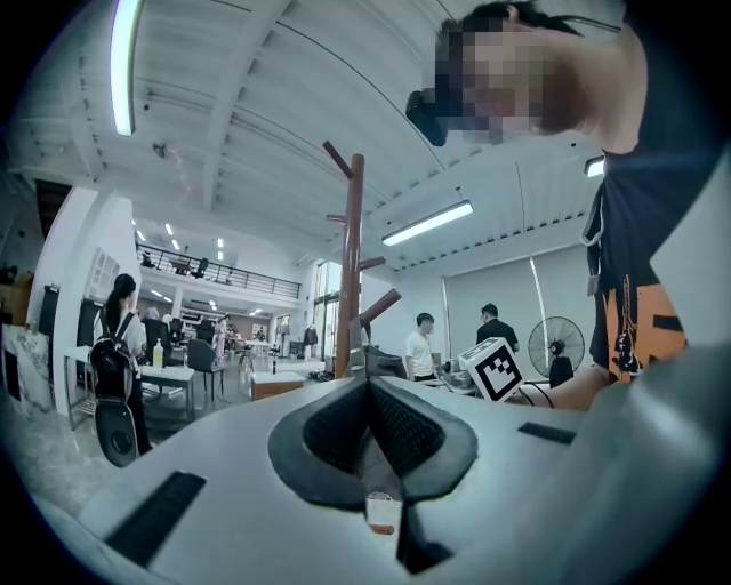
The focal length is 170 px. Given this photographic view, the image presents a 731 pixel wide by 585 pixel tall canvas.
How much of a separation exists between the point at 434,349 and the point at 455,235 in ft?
7.30

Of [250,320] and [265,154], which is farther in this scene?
[250,320]

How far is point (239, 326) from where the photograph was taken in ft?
15.45

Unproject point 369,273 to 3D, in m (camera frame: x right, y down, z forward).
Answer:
(0.058, -0.391, 3.756)

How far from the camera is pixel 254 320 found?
16.620 feet

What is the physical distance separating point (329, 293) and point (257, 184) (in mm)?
3305

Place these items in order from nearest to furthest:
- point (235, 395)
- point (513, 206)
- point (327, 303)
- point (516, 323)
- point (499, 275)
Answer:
point (513, 206) < point (235, 395) < point (516, 323) < point (499, 275) < point (327, 303)

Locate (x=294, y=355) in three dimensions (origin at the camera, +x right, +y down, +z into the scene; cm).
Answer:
(-222.2, 197.6, 486.1)

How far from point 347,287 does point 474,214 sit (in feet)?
8.42

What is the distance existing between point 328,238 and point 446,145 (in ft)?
7.00

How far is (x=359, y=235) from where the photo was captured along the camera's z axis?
12.35 inches

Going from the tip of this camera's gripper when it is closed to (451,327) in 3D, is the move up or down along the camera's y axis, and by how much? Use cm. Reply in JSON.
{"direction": "down", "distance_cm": 66.6}

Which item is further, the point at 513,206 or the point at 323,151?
the point at 513,206

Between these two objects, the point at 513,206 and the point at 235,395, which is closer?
the point at 513,206

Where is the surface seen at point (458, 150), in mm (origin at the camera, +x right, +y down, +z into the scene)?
(848, -1308, 1216)

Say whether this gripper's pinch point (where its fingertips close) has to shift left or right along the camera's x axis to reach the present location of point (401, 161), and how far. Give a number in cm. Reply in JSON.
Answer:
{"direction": "right", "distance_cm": 32.7}

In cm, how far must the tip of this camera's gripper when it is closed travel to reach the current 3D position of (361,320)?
14.5

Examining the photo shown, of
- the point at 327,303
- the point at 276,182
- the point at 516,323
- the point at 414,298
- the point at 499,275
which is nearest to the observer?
the point at 276,182

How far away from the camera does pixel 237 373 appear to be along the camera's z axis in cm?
303.0

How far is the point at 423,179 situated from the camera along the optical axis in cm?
161.6

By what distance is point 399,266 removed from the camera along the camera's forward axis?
396.7cm

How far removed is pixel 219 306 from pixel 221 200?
4585mm

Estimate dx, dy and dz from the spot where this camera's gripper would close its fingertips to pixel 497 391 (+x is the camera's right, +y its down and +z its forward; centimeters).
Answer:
(13.9, 6.0, 4.1)

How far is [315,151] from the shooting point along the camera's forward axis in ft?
4.29

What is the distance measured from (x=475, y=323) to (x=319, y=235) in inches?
126.82

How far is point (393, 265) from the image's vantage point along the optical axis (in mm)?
3932

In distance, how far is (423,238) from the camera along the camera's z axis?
9.050ft
